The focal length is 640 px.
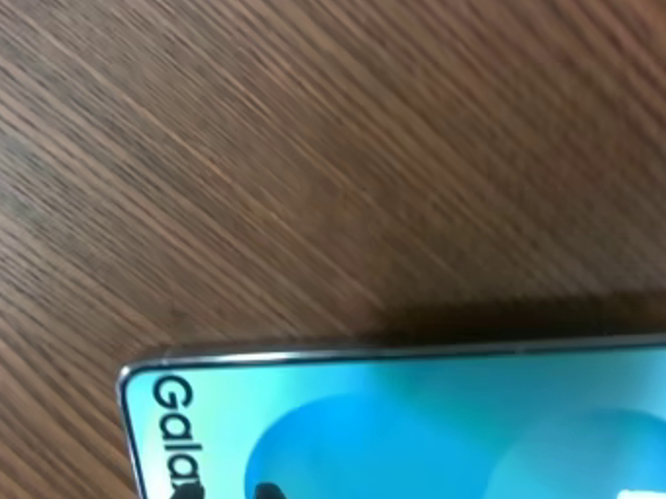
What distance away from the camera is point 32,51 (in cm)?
11.8

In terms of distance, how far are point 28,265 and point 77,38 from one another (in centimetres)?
5.0

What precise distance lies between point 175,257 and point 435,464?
0.071m

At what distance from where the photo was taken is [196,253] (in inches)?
5.18

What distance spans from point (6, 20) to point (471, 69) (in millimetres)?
87

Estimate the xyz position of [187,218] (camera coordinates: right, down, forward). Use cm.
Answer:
(-3.0, -0.6, 12.9)

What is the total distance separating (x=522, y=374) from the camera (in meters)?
0.132

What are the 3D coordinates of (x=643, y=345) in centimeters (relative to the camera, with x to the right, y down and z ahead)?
(6.0, 1.9, 13.2)

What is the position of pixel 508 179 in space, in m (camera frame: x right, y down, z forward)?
(0.032, -0.013, 0.127)

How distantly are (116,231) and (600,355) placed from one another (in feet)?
0.329

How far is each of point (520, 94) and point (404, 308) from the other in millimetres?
46

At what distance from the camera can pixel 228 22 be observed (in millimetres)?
117

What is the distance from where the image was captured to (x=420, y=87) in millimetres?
121

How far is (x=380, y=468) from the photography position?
13.8cm

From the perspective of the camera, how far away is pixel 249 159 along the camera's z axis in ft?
0.411

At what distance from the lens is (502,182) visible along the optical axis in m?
0.127

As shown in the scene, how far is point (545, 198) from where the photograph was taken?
128mm
